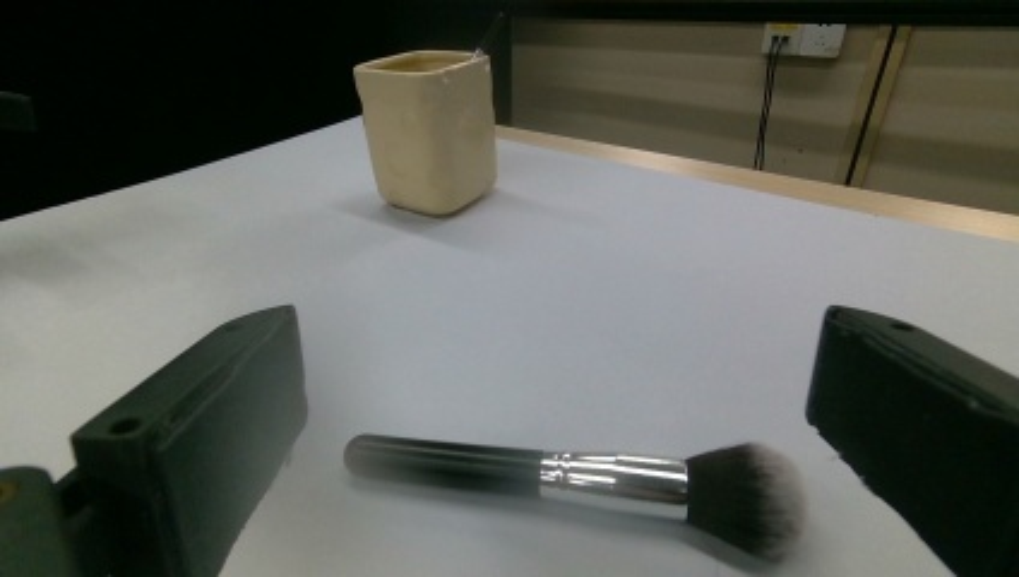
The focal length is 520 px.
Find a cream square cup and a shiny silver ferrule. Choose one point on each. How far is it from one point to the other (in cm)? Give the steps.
Cream square cup: pixel (426, 87), depth ≈ 35.0 cm
Shiny silver ferrule: pixel (635, 477), depth ≈ 18.1 cm
Difference across the image ≈ 22.3 cm
Depth difference = 35.0 − 18.1 = 16.9 cm
Distance = √(difference across the image² + depth difference²) = √(22.3² + 16.9²) = 28.0 cm
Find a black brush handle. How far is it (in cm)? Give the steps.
Pixel: (462, 465)
Edge pixels: (344, 454), (538, 473)
Size in the image = √((538 − 344)² + (473 − 454)²) = 195 px
Physical size ≈ 7.7 cm
Depth = focal length × physical size / size in the image = 520 × 7.7 / 195 = 20.5 cm
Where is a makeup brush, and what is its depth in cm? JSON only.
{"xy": [734, 486], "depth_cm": 16.8}
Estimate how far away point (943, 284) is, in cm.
29.0
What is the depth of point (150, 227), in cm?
43.1
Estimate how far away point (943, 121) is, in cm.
115.5
